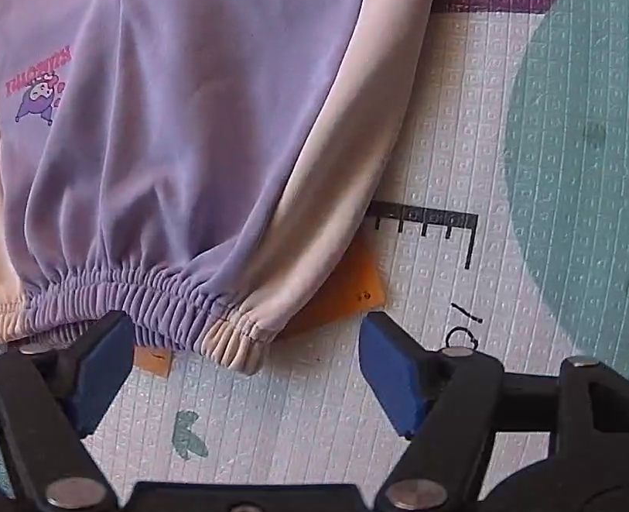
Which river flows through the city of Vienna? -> The Danube
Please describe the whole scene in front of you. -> A purple and cream garment with a gathered elastic edge and a small cartoon print lies on a pale, textured mat with printed markings. Something flat and orange sticks out from underneath it. My open gripper, with blue pads on its dark jaws, reaches in from the bottom of the view.
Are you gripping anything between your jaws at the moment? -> No, my jaws are open and don't appear to be gripping anything.
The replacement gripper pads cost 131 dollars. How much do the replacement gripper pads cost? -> The replacement gripper pads cost 131 dollars.
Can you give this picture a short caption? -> Garment on a patterned mat
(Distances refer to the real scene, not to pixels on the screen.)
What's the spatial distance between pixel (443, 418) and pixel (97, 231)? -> 22.9 centimetres
